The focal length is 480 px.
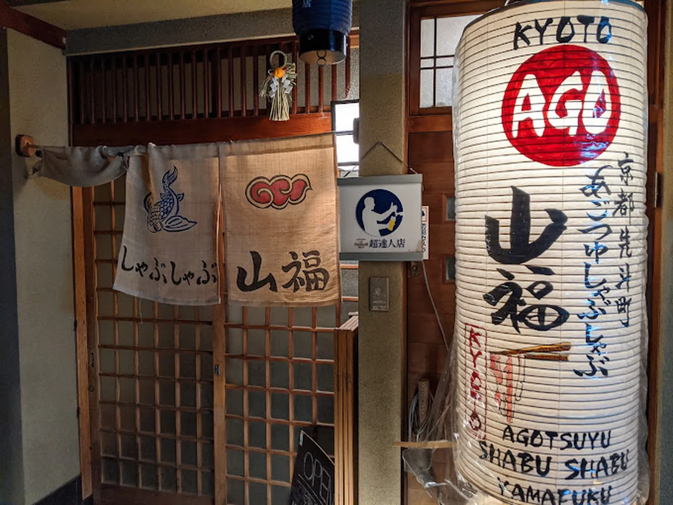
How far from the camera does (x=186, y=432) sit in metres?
4.68

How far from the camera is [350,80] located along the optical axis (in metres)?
3.91

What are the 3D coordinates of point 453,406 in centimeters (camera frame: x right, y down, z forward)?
(69, 90, 282)

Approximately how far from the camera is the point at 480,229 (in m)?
2.21

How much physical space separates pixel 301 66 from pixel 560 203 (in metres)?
2.75

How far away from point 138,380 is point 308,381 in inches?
69.2

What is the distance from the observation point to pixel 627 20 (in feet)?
6.72

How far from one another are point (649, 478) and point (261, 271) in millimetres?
2780

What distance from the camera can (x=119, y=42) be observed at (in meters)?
4.30

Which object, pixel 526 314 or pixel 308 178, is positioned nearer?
pixel 526 314

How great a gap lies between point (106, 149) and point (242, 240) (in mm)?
1375

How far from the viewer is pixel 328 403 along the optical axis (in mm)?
4246

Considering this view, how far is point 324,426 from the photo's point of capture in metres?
4.25

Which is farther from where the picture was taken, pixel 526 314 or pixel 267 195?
pixel 267 195

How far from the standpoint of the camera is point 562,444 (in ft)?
6.79

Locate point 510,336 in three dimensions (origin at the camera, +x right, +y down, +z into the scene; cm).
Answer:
(76, 37, 211)

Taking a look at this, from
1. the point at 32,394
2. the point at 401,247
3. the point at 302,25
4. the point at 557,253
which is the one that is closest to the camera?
the point at 557,253

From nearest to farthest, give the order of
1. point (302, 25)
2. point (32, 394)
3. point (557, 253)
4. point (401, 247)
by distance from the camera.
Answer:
point (557, 253), point (302, 25), point (401, 247), point (32, 394)

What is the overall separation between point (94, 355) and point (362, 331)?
2968 mm

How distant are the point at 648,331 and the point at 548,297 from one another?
4.62 ft

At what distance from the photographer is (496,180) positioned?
7.02ft

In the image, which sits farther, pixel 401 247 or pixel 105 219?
pixel 105 219

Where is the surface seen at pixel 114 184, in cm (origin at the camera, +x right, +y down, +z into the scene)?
(-215, -66, 468)
